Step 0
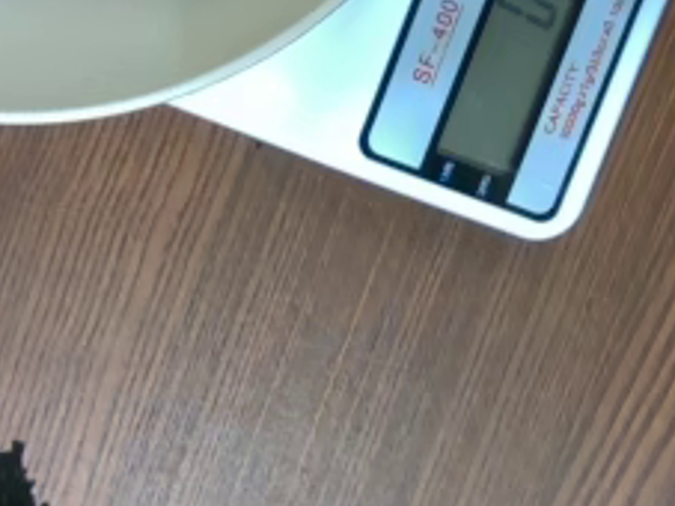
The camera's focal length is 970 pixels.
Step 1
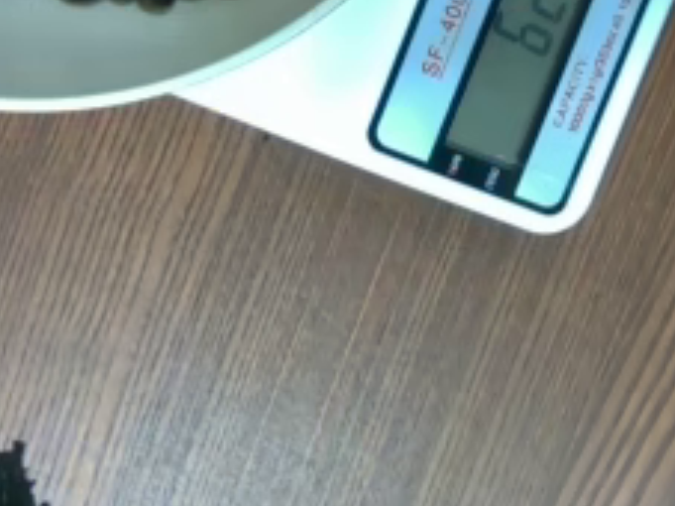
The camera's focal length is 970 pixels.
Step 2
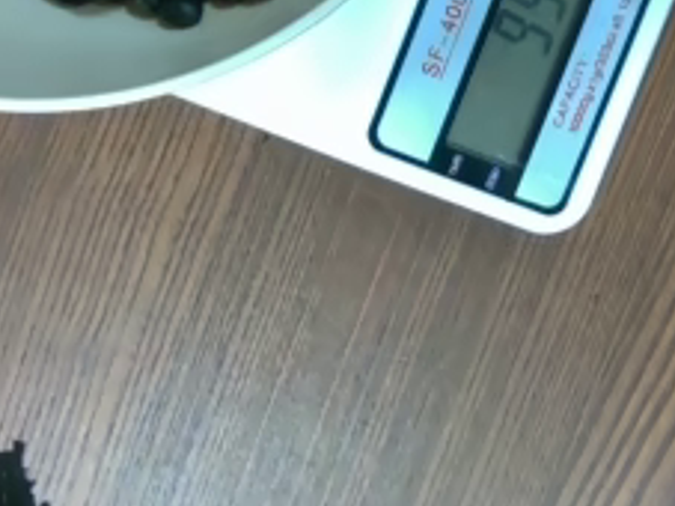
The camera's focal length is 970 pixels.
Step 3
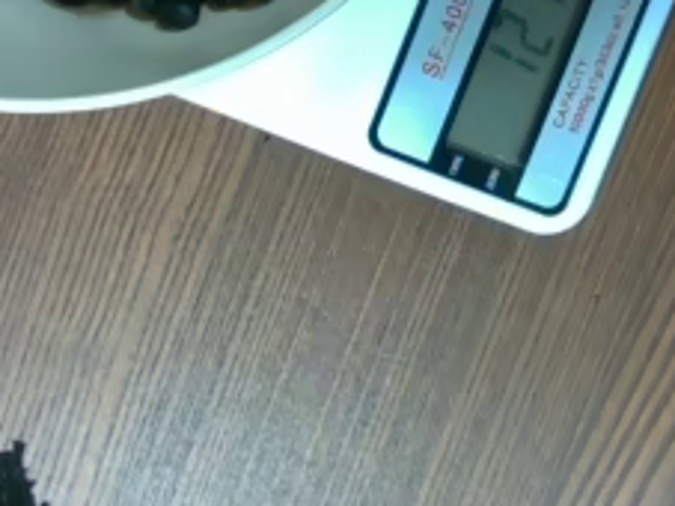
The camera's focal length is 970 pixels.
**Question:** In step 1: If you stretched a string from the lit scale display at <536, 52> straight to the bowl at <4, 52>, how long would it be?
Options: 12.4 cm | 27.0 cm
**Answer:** 12.4 cm

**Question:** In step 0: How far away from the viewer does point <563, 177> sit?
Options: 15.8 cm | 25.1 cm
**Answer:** 25.1 cm

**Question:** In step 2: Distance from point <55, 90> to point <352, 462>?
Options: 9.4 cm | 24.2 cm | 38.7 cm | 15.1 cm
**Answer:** 15.1 cm

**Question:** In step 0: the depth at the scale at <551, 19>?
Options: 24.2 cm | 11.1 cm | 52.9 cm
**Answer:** 24.2 cm

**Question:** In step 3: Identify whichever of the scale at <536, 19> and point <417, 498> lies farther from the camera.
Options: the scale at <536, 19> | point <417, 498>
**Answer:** point <417, 498>

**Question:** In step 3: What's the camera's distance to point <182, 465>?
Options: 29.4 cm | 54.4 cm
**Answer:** 29.4 cm

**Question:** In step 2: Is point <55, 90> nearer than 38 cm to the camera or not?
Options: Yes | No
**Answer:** Yes

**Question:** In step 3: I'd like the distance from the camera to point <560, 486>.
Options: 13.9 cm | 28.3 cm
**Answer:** 28.3 cm

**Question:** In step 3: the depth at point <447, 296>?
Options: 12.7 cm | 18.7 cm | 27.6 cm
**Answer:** 27.6 cm

